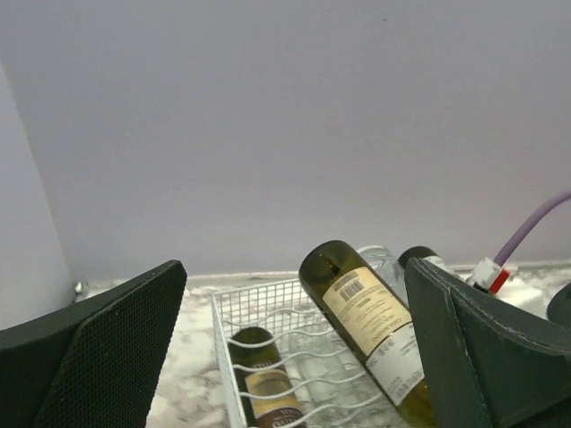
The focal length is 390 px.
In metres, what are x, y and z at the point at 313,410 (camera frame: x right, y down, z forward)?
(0.041, 0.281, 0.544)

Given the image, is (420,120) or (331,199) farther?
(331,199)

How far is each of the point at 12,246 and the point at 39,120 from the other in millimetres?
203

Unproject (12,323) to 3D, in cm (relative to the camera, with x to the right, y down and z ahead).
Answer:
(-40.1, 16.1, 59.2)

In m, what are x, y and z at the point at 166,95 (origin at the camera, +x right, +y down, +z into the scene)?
(-0.191, -0.192, 0.642)

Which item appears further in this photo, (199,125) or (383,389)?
(199,125)

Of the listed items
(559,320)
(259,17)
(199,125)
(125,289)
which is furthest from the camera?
(199,125)

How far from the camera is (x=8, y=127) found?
60.3 centimetres

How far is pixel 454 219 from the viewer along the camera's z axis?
813mm

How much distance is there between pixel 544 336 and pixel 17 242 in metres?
0.710

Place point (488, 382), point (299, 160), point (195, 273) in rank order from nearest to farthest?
point (488, 382) < point (299, 160) < point (195, 273)

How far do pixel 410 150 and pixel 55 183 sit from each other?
25.27 inches

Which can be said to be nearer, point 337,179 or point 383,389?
point 383,389

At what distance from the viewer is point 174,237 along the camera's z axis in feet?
2.521

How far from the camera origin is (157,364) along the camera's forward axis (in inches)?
4.95

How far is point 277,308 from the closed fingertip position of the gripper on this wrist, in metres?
0.597

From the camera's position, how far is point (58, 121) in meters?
0.646

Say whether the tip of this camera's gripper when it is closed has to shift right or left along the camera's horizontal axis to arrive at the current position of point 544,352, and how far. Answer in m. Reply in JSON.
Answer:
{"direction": "right", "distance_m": 0.039}

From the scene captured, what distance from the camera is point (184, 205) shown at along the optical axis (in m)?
0.738

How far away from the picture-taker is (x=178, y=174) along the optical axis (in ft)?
2.321

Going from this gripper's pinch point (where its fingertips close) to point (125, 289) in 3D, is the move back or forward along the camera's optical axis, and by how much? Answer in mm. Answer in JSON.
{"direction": "back", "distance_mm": 39}

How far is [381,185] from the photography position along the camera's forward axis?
2.485ft

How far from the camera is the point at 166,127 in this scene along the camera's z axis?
666 mm

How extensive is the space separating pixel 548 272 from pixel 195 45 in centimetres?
87.9

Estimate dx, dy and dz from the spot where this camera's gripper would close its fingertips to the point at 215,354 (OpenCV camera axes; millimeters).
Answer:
(-115, 206, 479)

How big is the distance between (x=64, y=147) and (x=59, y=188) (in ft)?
0.258

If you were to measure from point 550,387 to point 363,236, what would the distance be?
762 millimetres
